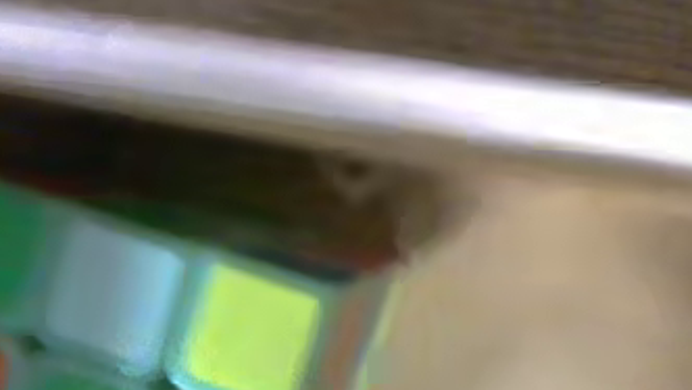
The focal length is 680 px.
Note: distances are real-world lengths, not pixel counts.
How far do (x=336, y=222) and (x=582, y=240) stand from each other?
5.1cm

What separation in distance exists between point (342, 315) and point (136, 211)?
0.033 meters

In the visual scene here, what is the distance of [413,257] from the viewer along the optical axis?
14.2 centimetres

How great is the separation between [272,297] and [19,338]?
0.112 feet

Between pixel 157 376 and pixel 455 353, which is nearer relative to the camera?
pixel 157 376

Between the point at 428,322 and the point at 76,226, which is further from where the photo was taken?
the point at 428,322

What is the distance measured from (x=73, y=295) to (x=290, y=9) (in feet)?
0.264

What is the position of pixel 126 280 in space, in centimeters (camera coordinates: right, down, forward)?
(-2.8, 1.1, 9.4)

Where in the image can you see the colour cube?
(113, 347)

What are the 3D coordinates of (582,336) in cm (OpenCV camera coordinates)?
(4.9, 2.9, 13.5)

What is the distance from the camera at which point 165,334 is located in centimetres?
9.3

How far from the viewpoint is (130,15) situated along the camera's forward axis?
0.523ft

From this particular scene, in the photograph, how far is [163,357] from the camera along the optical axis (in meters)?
0.093

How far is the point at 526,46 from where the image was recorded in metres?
0.139

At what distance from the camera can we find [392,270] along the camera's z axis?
136 millimetres

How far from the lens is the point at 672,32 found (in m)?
0.132

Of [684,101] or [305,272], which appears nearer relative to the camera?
[305,272]

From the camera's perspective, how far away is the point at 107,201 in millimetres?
106
